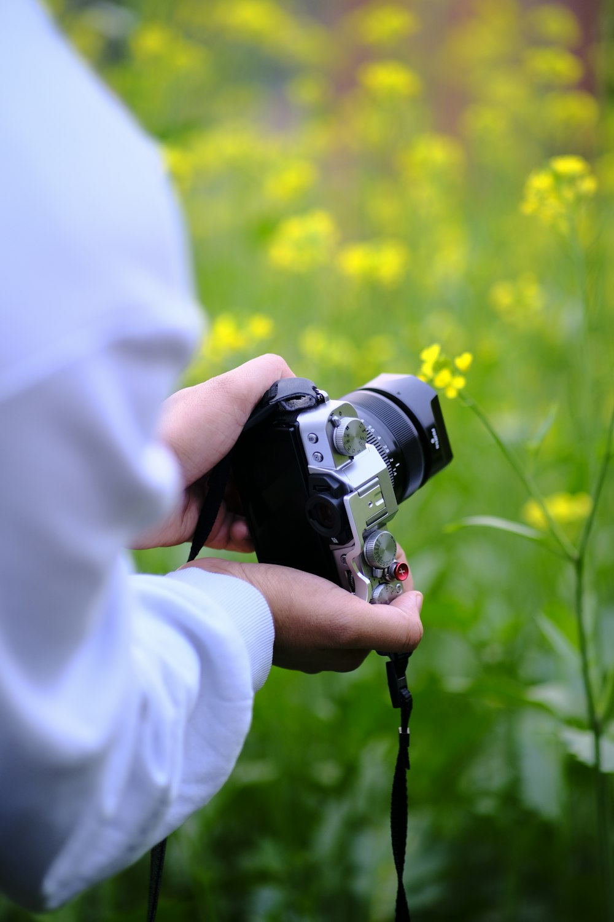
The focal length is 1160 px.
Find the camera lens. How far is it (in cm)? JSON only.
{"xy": [404, 429], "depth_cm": 67.0}
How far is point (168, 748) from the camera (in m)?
0.50
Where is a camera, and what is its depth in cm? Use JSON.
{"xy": [338, 476], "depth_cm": 61.3}
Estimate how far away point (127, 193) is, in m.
0.43
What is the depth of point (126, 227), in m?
0.42
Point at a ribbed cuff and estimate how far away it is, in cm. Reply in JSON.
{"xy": [239, 614], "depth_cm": 55.7}
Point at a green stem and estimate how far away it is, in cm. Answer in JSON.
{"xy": [525, 479], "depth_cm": 70.0}
